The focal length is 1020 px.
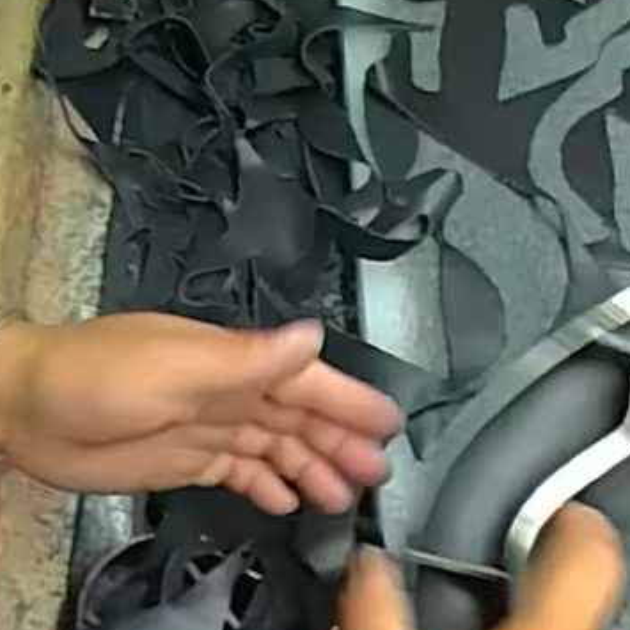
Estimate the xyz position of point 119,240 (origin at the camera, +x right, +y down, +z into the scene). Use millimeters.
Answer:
(-112, -43, 581)

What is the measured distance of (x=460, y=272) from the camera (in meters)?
0.569

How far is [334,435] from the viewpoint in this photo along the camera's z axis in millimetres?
419

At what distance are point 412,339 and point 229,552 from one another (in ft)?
0.499

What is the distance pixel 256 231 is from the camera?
58.8cm

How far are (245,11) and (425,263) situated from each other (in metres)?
0.237

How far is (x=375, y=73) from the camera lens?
0.616 m

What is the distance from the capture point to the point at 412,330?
55.1cm

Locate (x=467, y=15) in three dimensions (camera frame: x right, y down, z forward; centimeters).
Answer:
(10.3, -20.2, 67.9)

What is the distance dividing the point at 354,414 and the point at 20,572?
0.619ft

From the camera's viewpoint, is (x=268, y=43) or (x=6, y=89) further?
(x=268, y=43)

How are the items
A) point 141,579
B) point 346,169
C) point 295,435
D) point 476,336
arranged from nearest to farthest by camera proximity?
1. point 295,435
2. point 141,579
3. point 476,336
4. point 346,169

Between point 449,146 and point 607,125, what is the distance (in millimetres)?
101

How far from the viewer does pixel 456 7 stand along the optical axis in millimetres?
679

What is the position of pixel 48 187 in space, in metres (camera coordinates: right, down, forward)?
(-0.159, -0.076, 0.601)

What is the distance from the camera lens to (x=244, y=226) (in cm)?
59.2

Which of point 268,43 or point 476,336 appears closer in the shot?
point 476,336

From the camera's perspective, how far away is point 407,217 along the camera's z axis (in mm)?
571

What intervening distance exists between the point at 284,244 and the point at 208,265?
1.78 inches

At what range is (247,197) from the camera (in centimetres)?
60.2

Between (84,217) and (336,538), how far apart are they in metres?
0.243

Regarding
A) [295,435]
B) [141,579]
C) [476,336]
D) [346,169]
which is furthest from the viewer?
[346,169]
